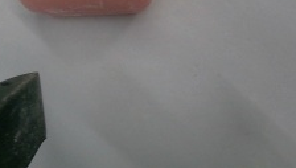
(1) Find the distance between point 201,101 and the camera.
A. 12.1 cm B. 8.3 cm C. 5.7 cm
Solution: A. 12.1 cm
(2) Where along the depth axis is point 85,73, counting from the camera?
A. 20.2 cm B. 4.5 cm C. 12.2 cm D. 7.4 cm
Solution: C. 12.2 cm
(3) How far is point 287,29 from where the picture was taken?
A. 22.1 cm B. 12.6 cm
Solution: B. 12.6 cm
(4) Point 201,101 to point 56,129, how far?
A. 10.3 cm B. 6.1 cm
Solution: B. 6.1 cm
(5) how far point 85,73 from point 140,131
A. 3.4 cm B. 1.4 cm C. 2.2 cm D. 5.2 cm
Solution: A. 3.4 cm
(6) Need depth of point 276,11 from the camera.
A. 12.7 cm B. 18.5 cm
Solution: A. 12.7 cm
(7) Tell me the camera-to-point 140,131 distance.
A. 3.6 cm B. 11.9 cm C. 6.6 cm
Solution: B. 11.9 cm
